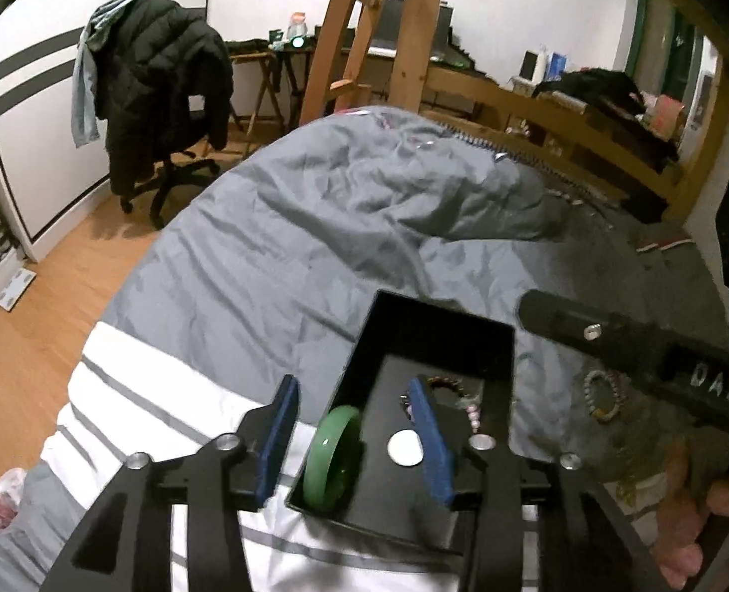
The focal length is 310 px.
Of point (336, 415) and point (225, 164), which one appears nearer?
point (336, 415)

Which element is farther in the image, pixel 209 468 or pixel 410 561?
pixel 410 561

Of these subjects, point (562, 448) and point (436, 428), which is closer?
point (436, 428)

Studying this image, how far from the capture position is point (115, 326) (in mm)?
237

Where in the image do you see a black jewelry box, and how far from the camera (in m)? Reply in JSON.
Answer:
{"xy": [412, 328], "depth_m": 0.261}

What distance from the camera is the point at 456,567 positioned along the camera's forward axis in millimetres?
146

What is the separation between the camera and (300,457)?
20.3 cm

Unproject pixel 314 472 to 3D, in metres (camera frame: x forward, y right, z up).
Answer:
(0.146, -0.026, -0.095)

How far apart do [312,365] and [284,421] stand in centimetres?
16.6

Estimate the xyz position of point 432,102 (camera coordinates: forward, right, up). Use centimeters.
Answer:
(173.5, 45.6, 128.5)

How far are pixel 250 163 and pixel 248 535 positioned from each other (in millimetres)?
419

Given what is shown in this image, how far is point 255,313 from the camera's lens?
0.895 ft

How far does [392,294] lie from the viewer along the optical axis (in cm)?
24.4

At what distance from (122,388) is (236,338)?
12.1 centimetres

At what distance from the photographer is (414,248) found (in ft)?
1.14

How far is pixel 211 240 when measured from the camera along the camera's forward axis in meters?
0.32

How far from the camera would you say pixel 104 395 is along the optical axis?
0.20 m

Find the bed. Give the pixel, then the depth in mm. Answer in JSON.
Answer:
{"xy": [283, 238], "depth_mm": 338}

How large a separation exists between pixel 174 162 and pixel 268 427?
5.584 ft
